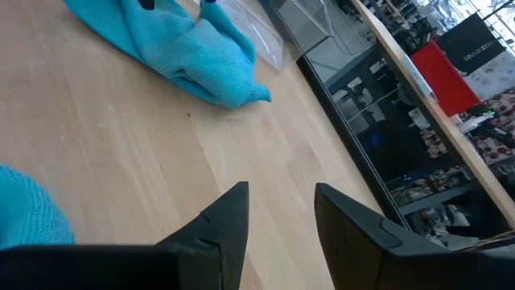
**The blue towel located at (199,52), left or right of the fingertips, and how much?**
0.06 m to the left.

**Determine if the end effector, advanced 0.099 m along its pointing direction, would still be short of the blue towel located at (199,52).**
Yes.

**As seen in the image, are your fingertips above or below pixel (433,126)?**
Below.

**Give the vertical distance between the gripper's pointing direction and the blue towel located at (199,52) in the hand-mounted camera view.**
0.05 m up.

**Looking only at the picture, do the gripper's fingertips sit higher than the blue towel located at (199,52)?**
No.

